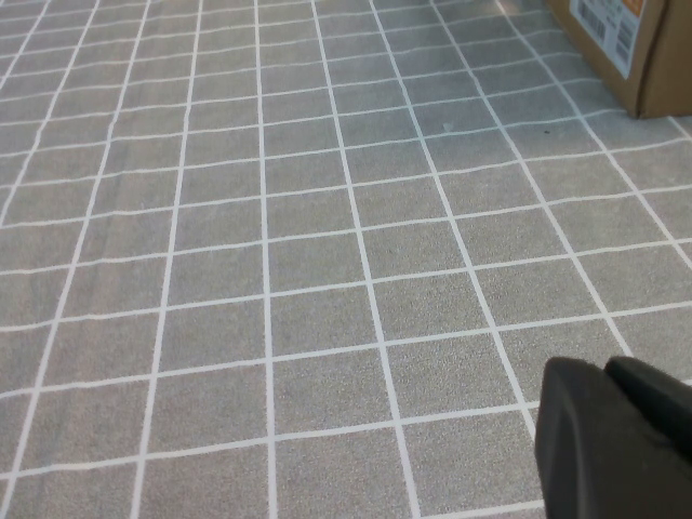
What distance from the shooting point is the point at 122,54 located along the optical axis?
503 millimetres

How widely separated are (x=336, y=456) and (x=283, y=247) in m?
0.122

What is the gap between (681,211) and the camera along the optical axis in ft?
1.065

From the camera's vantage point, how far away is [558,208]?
1.094ft

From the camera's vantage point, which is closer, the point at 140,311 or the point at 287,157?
the point at 140,311

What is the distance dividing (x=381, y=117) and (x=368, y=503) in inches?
10.04

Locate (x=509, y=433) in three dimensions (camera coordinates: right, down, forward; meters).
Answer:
(0.062, 0.059, 0.243)

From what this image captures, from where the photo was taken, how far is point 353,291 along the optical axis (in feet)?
0.992

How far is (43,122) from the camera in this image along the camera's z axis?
43.7cm

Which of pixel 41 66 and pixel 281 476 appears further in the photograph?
pixel 41 66

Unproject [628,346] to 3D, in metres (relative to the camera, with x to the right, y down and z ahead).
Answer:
(0.116, 0.029, 0.267)

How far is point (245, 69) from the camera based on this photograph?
46.9 centimetres

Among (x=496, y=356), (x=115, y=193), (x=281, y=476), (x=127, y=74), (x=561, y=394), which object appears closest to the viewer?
(x=561, y=394)

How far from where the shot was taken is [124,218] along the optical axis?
355 millimetres

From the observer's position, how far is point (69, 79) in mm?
480

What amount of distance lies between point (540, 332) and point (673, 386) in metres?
0.183

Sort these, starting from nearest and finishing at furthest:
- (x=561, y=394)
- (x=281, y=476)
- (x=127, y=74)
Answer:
(x=561, y=394), (x=281, y=476), (x=127, y=74)

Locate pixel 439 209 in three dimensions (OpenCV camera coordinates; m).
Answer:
(0.050, -0.034, 0.340)

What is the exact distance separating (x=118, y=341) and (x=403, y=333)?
126mm

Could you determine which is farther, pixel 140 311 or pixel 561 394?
pixel 140 311

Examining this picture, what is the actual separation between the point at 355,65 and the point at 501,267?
221mm

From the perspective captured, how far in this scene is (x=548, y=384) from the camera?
0.359ft

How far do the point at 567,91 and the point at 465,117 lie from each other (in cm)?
7.0
